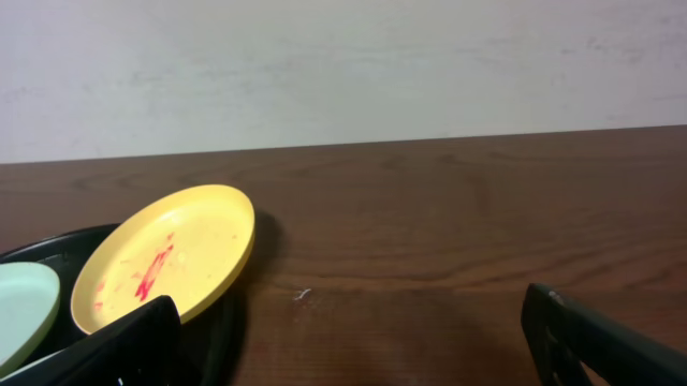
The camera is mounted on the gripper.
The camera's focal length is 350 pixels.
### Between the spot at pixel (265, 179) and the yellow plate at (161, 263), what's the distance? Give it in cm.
22.6 cm

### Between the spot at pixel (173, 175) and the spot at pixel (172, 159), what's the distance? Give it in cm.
7.9 cm

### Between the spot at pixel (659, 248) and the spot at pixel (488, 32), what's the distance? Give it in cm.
36.0 cm

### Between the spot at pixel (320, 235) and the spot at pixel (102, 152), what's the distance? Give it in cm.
52.8 cm

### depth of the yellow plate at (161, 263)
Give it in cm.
36.0 cm

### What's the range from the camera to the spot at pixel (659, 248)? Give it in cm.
34.7 cm

